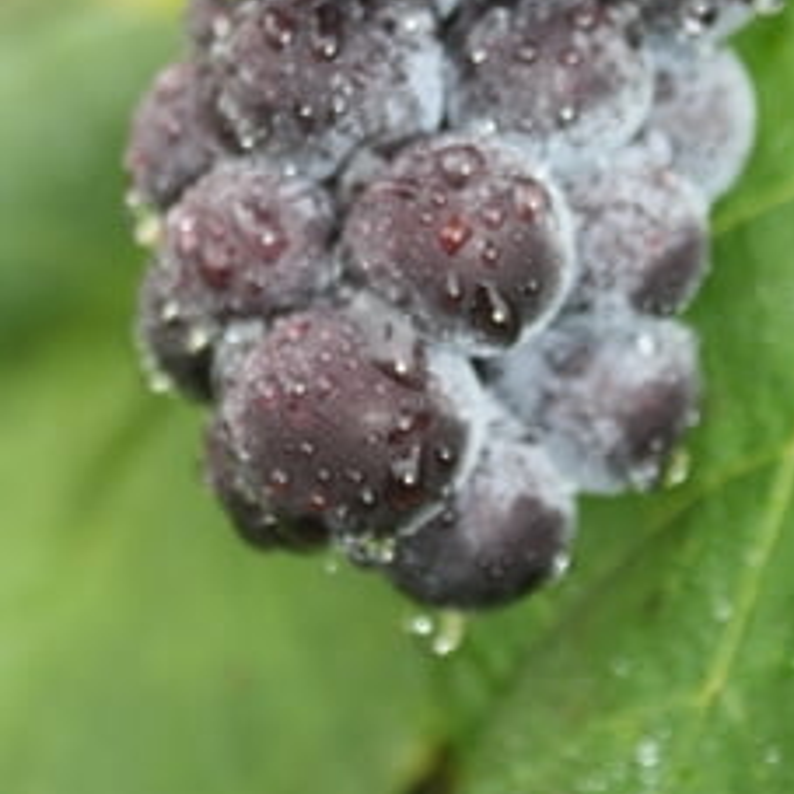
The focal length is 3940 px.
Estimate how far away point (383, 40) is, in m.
0.283
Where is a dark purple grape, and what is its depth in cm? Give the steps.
Position in the image: (348, 424)
Edges: (222, 417), (470, 428)
Apparent size = √((470 − 222)² + (428 − 417)²) = 248 px
Real size ≈ 1.8 cm
Distance from the camera = focal length × real size / apparent size = 3940 × 1.8 / 248 = 28.6 cm
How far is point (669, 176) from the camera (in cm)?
29.2
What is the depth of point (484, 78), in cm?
28.3
